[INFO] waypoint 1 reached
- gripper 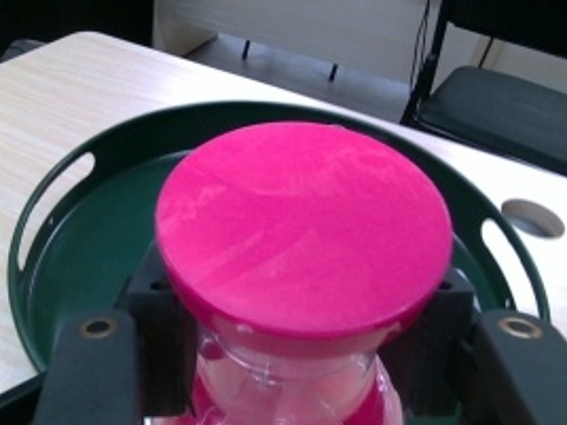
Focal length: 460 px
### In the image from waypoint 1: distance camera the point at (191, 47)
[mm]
2094 mm

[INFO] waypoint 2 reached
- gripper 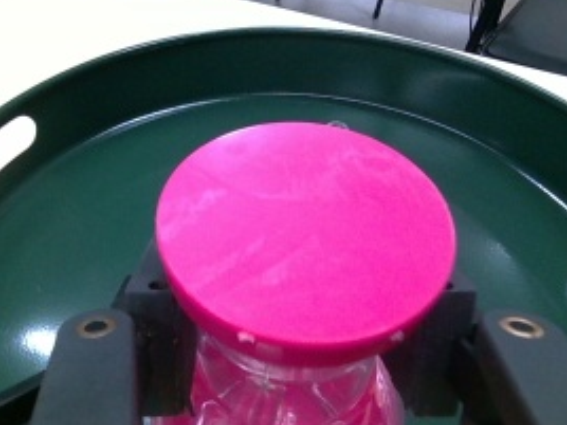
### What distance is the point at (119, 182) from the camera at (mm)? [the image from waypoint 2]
236 mm

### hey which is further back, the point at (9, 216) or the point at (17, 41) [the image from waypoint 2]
The point at (17, 41)

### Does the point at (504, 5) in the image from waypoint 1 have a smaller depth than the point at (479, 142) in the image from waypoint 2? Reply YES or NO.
NO

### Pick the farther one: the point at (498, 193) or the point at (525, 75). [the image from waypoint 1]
The point at (525, 75)

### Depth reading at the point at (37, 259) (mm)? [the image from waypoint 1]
276 mm

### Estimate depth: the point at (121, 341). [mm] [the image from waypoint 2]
66 mm

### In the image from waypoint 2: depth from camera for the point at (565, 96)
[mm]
325 mm

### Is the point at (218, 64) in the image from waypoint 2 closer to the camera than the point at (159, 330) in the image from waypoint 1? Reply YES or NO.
NO

